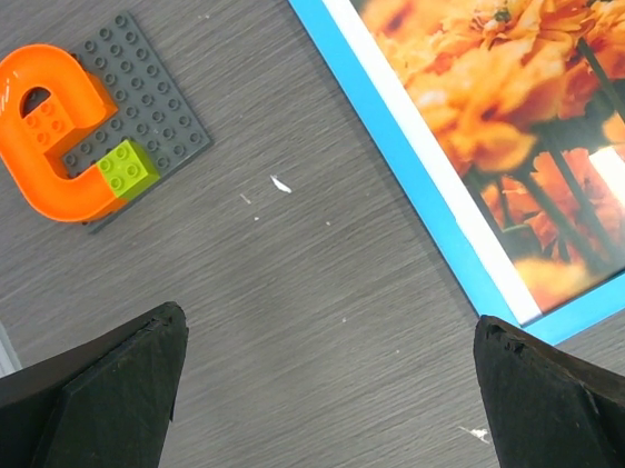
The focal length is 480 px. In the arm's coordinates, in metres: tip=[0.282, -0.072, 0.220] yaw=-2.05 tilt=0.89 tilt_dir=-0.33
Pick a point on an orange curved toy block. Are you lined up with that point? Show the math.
Orange curved toy block: at (33, 137)
Where the gripper would land, going straight down: (383, 290)
Offset right in the picture ≈ -0.266 m
Offset up in the picture ≈ 0.117 m
Picture right, in the arm's axes = (cos(yaw), sin(yaw)) = (cos(-2.05), sin(-2.05)) = (-0.461, -0.887)
Picture up, in the arm's axes = (-sin(yaw), cos(yaw)) = (0.887, -0.461)
Move = offset right × picture right + offset up × picture up = -0.266 × (-0.461, -0.887) + 0.117 × (0.887, -0.461) = (0.226, 0.182) m
New position = tip + move = (0.282, -0.072) + (0.226, 0.182) = (0.508, 0.110) m
Length of the move = √(0.226² + 0.182²) = 0.290 m
Lined up (within 0.02 m)? 0.290 ≥ 0.02, so no
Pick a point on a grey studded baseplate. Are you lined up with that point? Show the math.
Grey studded baseplate: at (155, 120)
Where the gripper would land, going straight down: (383, 290)
Offset right in the picture ≈ -0.173 m
Offset up in the picture ≈ 0.129 m
Picture right, in the arm's axes = (cos(yaw), sin(yaw)) = (cos(-2.05), sin(-2.05)) = (-0.461, -0.887)
Picture up, in the arm's axes = (-sin(yaw), cos(yaw)) = (0.887, -0.461)
Move = offset right × picture right + offset up × picture up = -0.173 × (-0.461, -0.887) + 0.129 × (0.887, -0.461) = (0.194, 0.094) m
New position = tip + move = (0.282, -0.072) + (0.194, 0.094) = (0.476, 0.022) m
Length of the move = √(0.194² + 0.094²) = 0.216 m
Lined up (within 0.02 m)? 0.216 ≥ 0.02, so no
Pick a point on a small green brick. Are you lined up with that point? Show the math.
Small green brick: at (129, 170)
Where the gripper would land, going straight down: (383, 290)
Offset right in the picture ≈ -0.184 m
Offset up in the picture ≈ 0.088 m
Picture right, in the arm's axes = (cos(yaw), sin(yaw)) = (cos(-2.05), sin(-2.05)) = (-0.461, -0.887)
Picture up, in the arm's axes = (-sin(yaw), cos(yaw)) = (0.887, -0.461)
Move = offset right × picture right + offset up × picture up = -0.184 × (-0.461, -0.887) + 0.088 × (0.887, -0.461) = (0.163, 0.123) m
New position = tip + move = (0.282, -0.072) + (0.163, 0.123) = (0.445, 0.051) m
Length of the move = √(0.163² + 0.123²) = 0.204 m
Lined up (within 0.02 m)? 0.204 ≥ 0.02, so no
